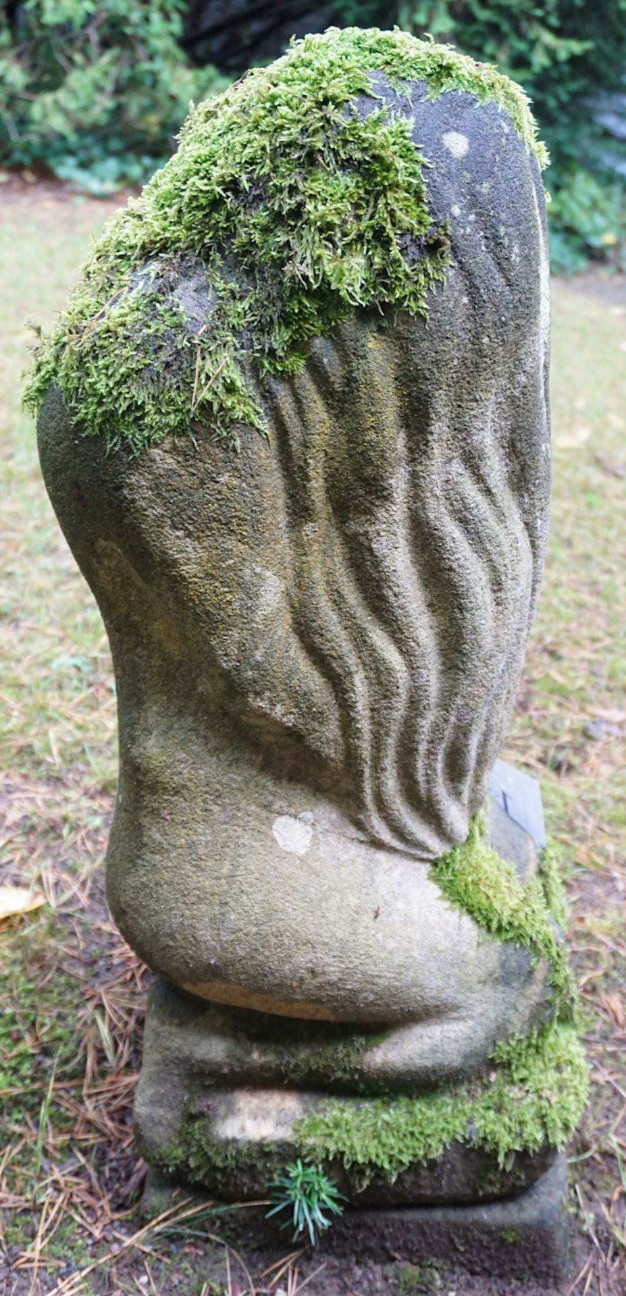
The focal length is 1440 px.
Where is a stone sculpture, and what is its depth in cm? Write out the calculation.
Pixel: (327, 618)
Endpoints: (308, 38), (354, 1199)
Span in the image = √((354 - 308)² + (1199 - 38)²) = 1162 px
Real span ≈ 63.6 cm
Distance from the camera = focal length · real span / span in the image = 1440 · 63.6 / 1162 = 78.8 cm
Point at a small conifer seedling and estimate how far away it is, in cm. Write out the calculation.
Pixel: (306, 1199)
Endpoints: (294, 1162), (314, 1246)
Span in the image = √((314 - 294)² + (1246 - 1162)²) = 86 px
Real span ≈ 5.3 cm
Distance from the camera = focal length · real span / span in the image = 1440 · 5.3 / 86 = 88.7 cm
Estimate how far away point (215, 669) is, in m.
0.782
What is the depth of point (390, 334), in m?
0.729
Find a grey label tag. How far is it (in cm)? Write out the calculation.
Pixel: (518, 798)
Endpoints: (497, 761), (545, 844)
Span in the image = √((545 - 497)² + (844 - 761)²) = 96 px
Real span ≈ 7.1 cm
Distance from the camera = focal length · real span / span in the image = 1440 · 7.1 / 96 = 106.5 cm
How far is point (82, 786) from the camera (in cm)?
128.5
